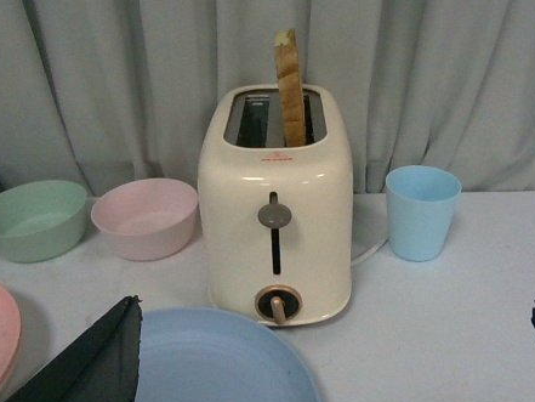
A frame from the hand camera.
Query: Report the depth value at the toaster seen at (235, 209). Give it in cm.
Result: From the viewpoint of this photo, the toaster seen at (235, 209) is 37.2 centimetres away.
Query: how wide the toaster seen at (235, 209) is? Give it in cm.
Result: Edge to edge, the toaster seen at (235, 209) spans 12.2 centimetres.
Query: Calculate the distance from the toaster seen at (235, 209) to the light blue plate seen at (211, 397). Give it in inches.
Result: In the real scene, the toaster seen at (235, 209) and the light blue plate seen at (211, 397) are separated by 5.8 inches, point to point.
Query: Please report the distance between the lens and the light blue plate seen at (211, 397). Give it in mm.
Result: The camera is separated from the light blue plate seen at (211, 397) by 375 millimetres.
